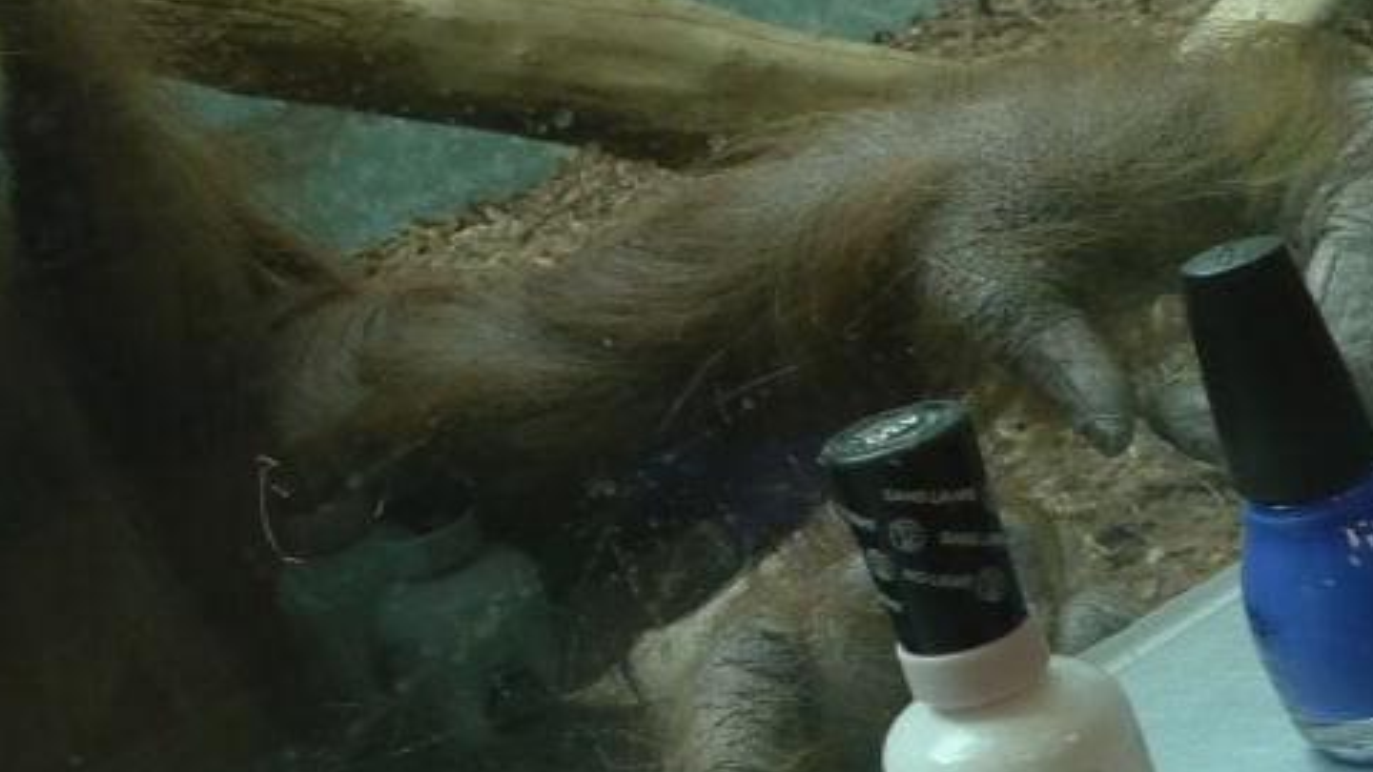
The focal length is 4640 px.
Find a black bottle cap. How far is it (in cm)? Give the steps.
Location: (1274, 375)
Opposite edges: (1222, 244), (1322, 498)
Apparent span = sqrt((1322 - 1222)**2 + (498 - 244)**2) = 273 px
Physical span ~ 3.5 cm
Depth = focal length * physical span / apparent span = 4640 * 3.5 / 273 = 59.5 cm
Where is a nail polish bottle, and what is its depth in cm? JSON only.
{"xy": [1011, 750], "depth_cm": 56.0}
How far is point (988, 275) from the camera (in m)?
0.80
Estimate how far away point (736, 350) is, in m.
0.88
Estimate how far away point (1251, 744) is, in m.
0.62
